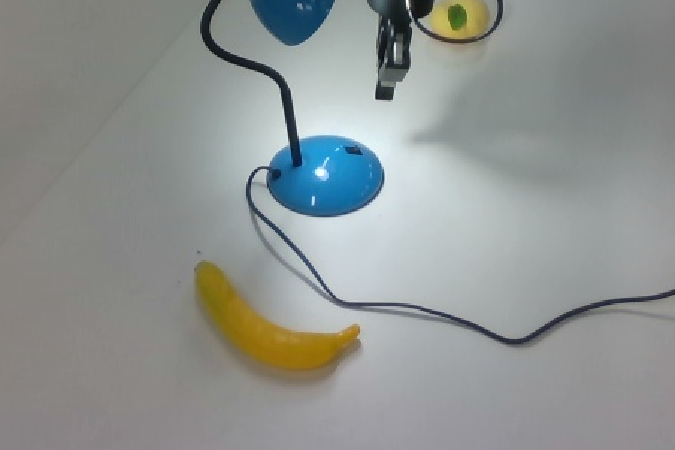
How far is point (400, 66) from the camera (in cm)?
98.5
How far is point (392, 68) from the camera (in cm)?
98.7
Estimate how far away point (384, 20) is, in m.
1.030
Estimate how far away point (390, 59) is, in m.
0.987
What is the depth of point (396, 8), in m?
0.971
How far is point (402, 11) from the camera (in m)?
0.971
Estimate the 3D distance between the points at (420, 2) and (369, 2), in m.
0.058
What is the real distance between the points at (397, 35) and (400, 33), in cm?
0.4
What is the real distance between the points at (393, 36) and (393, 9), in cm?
3.1
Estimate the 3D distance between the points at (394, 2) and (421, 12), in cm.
3.4
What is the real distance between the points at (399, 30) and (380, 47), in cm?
4.4
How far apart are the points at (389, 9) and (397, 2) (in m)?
0.014
